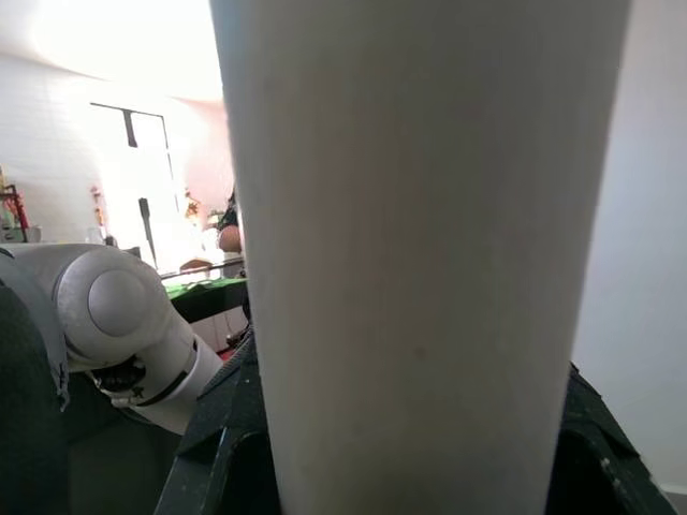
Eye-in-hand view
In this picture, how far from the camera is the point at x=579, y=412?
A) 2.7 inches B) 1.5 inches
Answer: A
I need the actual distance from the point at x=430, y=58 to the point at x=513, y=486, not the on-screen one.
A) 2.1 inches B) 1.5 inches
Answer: A
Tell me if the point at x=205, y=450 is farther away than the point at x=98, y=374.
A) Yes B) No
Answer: B
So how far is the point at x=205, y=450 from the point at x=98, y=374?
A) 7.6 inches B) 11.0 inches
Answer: B
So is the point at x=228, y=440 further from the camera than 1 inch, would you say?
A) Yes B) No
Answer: A
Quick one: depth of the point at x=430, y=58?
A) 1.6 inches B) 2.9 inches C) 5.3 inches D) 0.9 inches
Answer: A
